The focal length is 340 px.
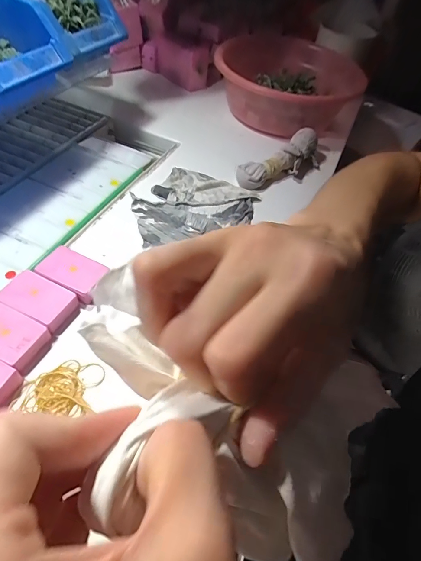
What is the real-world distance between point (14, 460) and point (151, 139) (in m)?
0.574

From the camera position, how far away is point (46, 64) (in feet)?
1.278

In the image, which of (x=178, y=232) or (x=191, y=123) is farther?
(x=191, y=123)

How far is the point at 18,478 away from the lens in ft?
0.268

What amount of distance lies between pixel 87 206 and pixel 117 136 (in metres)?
0.226

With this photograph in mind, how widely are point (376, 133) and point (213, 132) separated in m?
0.338

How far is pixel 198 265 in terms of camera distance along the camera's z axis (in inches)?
4.67

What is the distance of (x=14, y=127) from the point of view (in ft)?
1.822

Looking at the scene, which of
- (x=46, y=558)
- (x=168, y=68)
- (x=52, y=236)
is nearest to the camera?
(x=46, y=558)

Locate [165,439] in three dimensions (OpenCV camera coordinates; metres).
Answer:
(-0.012, 0.044, 0.095)

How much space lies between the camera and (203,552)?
7.2cm

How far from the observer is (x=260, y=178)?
49.8 cm

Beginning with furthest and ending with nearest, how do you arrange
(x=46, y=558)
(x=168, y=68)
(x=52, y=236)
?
(x=168, y=68)
(x=52, y=236)
(x=46, y=558)

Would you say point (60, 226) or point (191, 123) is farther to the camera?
point (191, 123)

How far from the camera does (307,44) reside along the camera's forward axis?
0.595 m

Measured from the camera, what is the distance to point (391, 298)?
0.943 m

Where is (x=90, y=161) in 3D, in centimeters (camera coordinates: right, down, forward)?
(-17.6, -17.5, 50.1)

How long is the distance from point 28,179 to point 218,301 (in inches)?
18.30

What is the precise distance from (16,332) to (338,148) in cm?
54.3

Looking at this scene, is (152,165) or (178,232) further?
(152,165)

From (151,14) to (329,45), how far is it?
37.0 cm

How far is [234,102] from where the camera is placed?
0.596 m

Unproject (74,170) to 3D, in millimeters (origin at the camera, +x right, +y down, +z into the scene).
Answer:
(-194, -157, 487)
